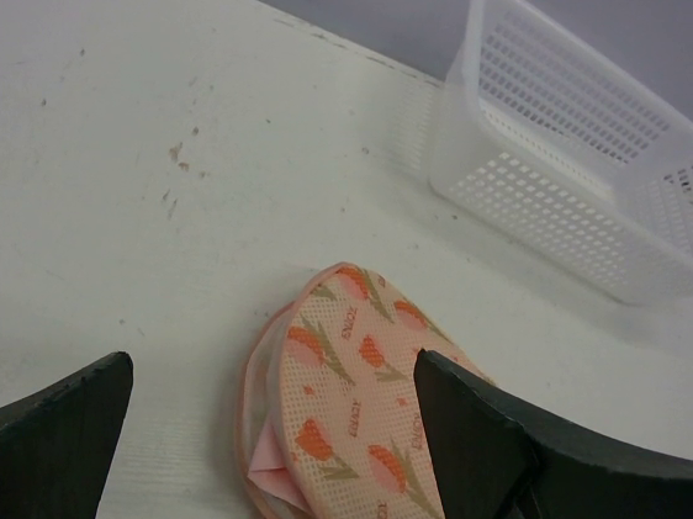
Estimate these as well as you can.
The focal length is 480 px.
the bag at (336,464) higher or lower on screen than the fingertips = lower
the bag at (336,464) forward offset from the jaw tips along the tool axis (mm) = 17
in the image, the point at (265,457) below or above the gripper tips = below
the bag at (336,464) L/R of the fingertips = right
